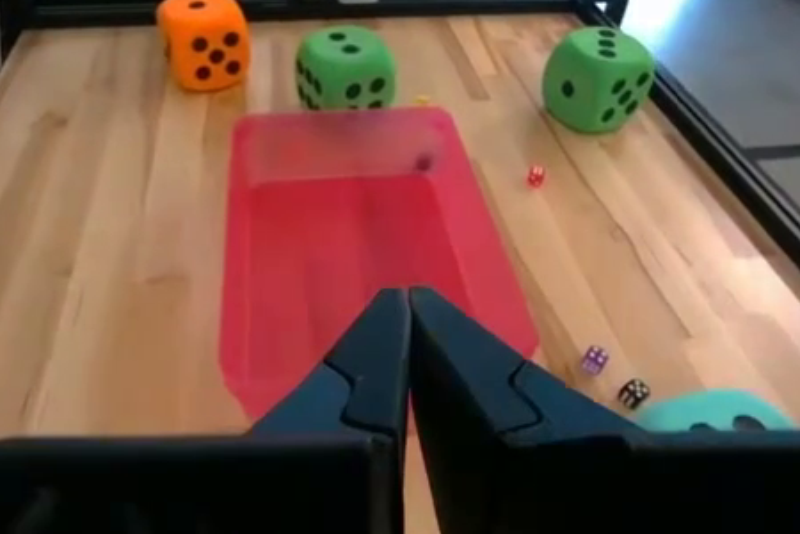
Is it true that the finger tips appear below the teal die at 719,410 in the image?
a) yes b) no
b
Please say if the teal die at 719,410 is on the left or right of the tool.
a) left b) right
b
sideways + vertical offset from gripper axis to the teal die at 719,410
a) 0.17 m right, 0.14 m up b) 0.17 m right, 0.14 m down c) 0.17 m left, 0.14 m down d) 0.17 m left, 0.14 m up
b
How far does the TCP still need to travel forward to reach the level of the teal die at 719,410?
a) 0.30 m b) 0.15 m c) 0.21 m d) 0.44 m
b
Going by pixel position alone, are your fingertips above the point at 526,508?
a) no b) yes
b
